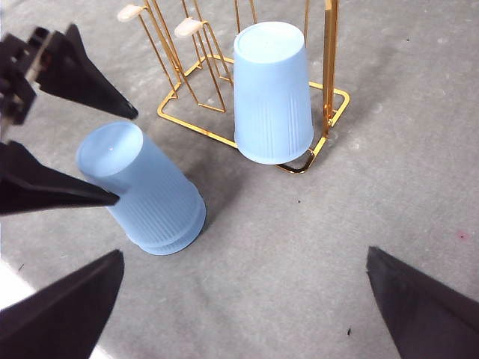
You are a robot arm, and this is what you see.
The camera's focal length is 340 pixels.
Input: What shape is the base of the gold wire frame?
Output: It is a rectangle with rounded corners.
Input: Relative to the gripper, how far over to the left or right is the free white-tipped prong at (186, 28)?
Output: 5.3cm left.
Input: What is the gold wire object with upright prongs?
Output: It is a rack for holding cups.
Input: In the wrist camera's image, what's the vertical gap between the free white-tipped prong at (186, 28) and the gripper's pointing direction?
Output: 8.8cm up.
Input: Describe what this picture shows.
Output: A black gripper reaches toward a light blue ribbed cup on a grey surface, while another blue cup sits upside down on a gold wire rack.
